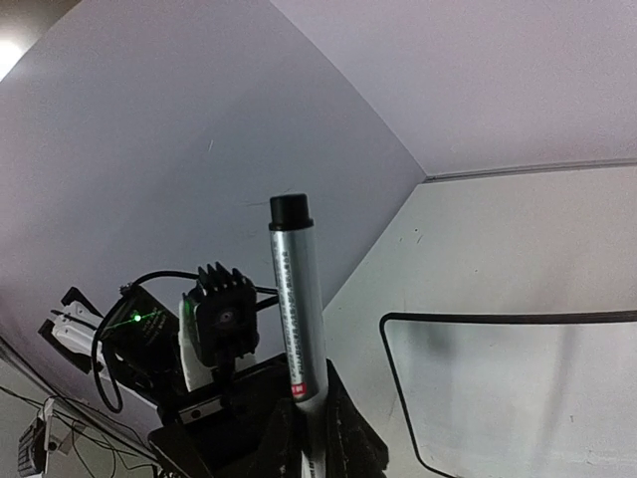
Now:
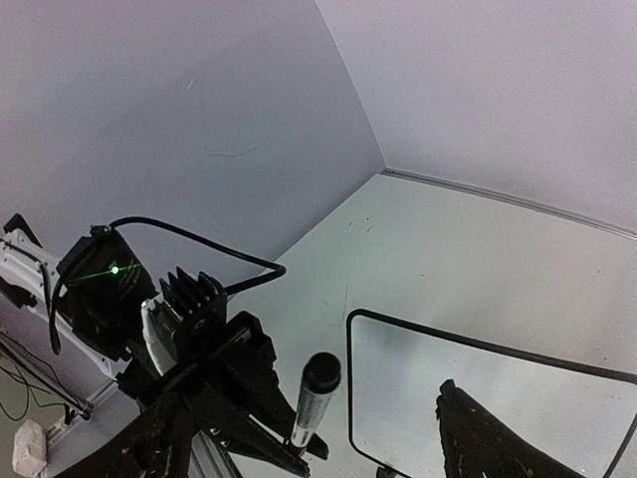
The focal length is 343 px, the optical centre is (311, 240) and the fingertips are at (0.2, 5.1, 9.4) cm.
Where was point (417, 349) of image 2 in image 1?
[463, 342]
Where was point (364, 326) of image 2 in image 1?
[400, 330]
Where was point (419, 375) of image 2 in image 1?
[471, 371]
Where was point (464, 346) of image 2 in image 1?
[512, 325]
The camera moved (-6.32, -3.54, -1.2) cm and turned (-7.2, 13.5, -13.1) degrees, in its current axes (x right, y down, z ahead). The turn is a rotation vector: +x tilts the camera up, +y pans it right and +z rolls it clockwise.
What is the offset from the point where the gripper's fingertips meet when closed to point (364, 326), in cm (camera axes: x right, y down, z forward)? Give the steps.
Same point in image 1: (400, 330)
Lens distortion: small
With the camera's turn undone = (400, 330) rotated by (7.2, -13.5, 13.1) degrees = (300, 291)
Shift in x = 300 - 364 = -64 px
Pixels from centre = 300 - 311 = -11 px
Depth = (focal length * move right - pixels from centre * move ahead) / shift = (343 * (-6.32) - (-11) * (-1.2)) / (-64) = (-2167.76 - 13.2) / (-64) = -2180.96 / (-64) = 34.1 cm
Right of the camera: about 5.5 cm
Down from the camera: about 8.7 cm
Offset = (right, down, depth) - fingertips = (5.5, 8.7, 34.1) - (0.2, 5.1, 9.4) = (5.3, 3.6, 24.7) cm
Would closing now pinch that exact spot? no
